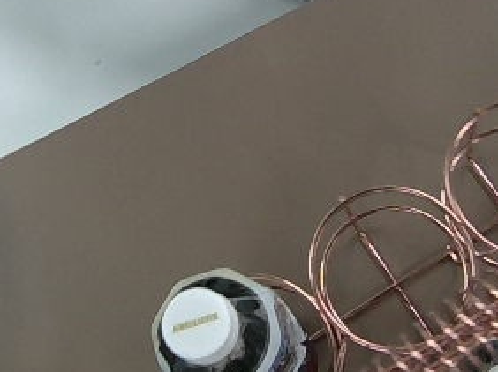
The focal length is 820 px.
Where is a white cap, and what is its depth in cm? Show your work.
Position in the image: (198, 321)
Edge pixels: (165, 308), (236, 344)
Size in the image = √((236 − 165)² + (344 − 308)²) = 80 px
True size ≈ 3.3 cm
Depth = focal length × true size / size in the image = 820 × 3.3 / 80 = 33.8 cm
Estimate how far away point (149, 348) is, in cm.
55.7
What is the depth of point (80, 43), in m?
0.73
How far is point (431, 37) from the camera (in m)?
0.57
